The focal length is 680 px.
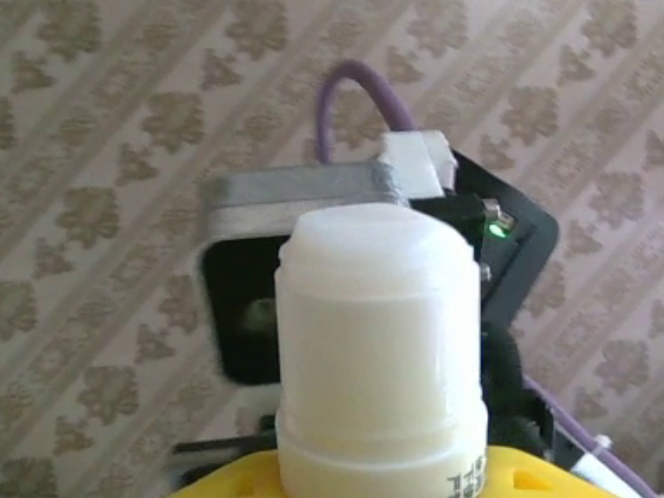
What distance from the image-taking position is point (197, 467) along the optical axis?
167mm

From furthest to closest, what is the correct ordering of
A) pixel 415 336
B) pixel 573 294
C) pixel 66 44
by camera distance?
pixel 573 294 > pixel 66 44 > pixel 415 336

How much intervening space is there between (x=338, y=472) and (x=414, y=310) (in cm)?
2.0

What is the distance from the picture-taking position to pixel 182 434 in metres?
0.755

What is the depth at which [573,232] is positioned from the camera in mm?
761

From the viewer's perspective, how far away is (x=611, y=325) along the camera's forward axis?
77.3 centimetres

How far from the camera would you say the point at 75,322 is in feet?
2.435

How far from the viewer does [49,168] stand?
72.8cm

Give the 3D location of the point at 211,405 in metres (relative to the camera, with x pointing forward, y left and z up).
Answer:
(0.754, 0.132, -0.173)

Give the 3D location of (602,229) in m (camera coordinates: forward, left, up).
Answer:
(0.762, -0.313, 0.023)

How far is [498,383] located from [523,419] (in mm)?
78

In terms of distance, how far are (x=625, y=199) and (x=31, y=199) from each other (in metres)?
0.658

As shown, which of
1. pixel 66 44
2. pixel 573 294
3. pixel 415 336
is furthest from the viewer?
pixel 573 294

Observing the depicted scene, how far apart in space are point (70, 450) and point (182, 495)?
0.749m

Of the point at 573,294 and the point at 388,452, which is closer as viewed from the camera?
the point at 388,452

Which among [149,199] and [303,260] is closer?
[303,260]

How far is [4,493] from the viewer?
2.478 ft

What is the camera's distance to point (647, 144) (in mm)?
755

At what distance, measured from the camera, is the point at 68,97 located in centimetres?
72.3

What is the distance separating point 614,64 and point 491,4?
15.7cm

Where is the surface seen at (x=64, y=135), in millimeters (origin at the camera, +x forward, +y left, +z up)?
(726, 282, 120)

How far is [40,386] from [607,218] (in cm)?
66.1

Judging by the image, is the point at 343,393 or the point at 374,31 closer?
the point at 343,393
